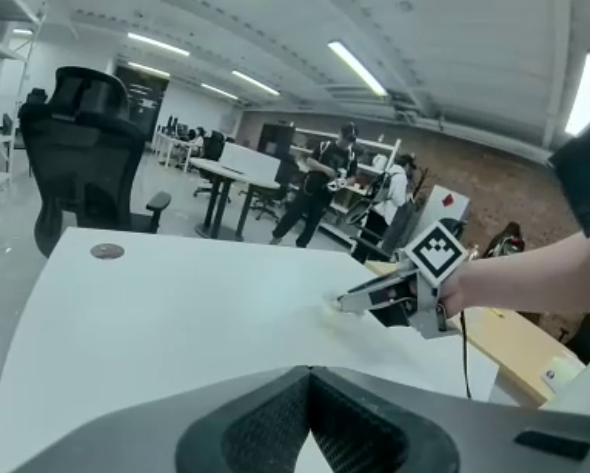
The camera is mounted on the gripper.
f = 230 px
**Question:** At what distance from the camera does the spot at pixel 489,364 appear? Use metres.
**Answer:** 0.40m or so.

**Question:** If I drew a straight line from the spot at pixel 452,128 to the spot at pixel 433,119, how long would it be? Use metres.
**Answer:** It's about 0.39m.

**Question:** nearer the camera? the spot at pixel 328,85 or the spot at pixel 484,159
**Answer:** That's the spot at pixel 484,159.

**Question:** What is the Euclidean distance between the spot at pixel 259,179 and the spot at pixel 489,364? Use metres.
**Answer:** That's roughly 2.16m.

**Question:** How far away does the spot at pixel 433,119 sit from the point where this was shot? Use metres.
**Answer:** The spot at pixel 433,119 sits about 3.29m away.

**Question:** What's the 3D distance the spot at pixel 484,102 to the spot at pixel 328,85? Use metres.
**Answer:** ~2.72m

